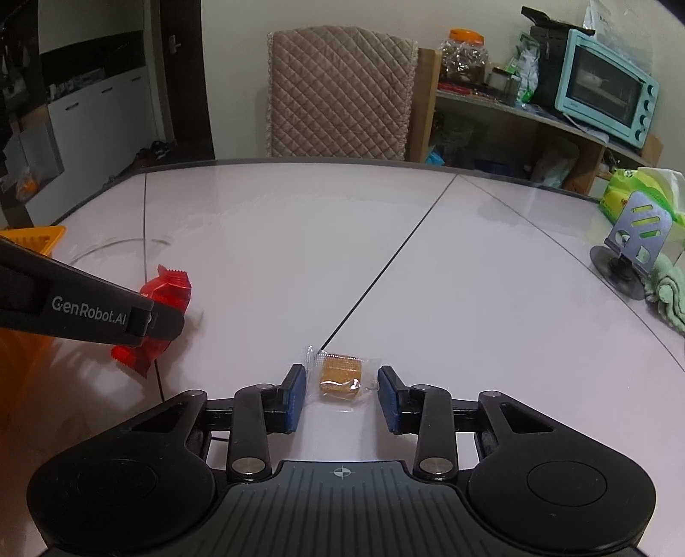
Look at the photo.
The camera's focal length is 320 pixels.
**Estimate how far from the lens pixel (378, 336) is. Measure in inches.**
about 7.9in

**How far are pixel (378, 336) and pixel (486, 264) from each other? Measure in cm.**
about 12.8cm

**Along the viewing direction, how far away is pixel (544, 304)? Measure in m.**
about 0.227m

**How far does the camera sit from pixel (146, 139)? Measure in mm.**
about 2203mm

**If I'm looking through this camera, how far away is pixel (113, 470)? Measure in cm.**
about 4.6cm

